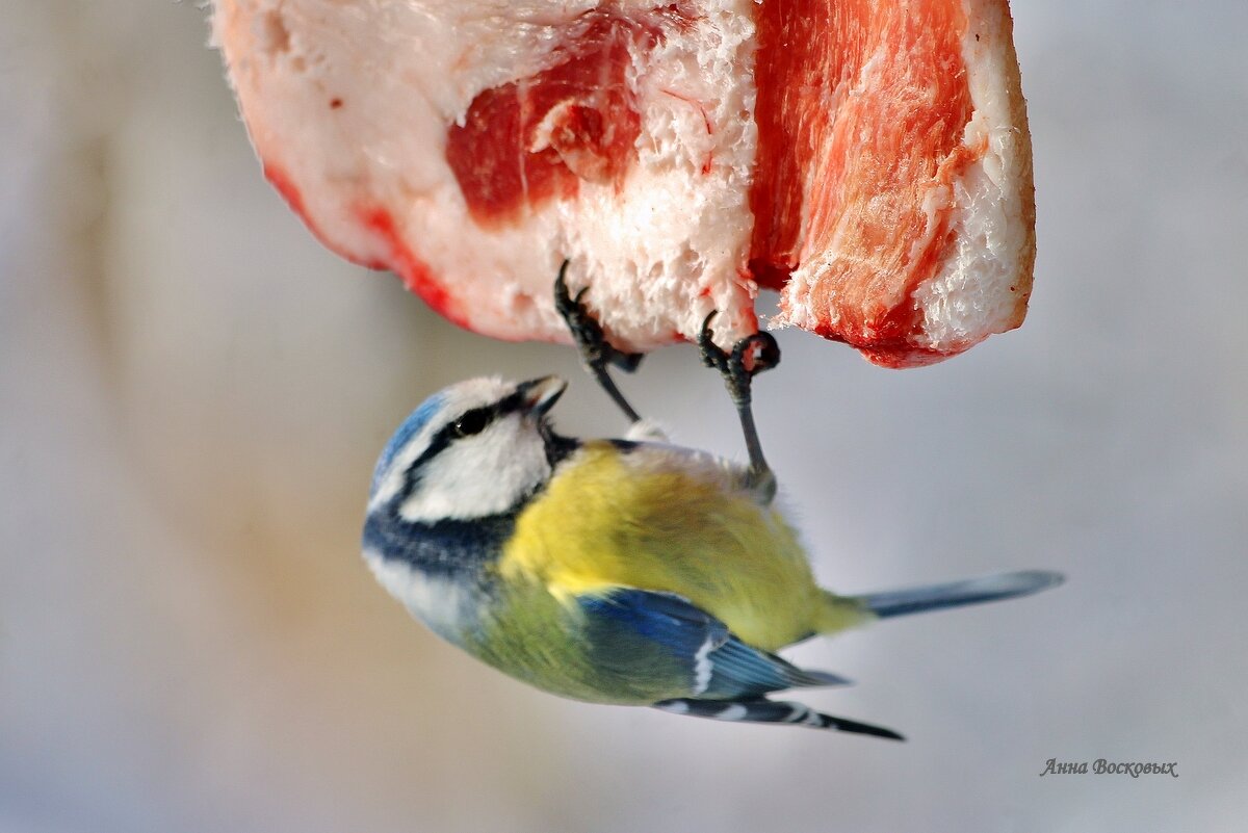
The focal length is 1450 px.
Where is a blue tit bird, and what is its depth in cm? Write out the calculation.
Location: (613, 562)
Endpoints: (373, 487), (1057, 581)
Apparent size = √((1057 − 373)² + (581 − 487)²) = 690 px
True size ≈ 10.7 cm
Distance = focal length × true size / apparent size = 1450 × 10.7 / 690 = 22.5 cm
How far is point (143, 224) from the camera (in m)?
0.250
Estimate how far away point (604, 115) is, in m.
0.203
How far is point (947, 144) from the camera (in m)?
0.176
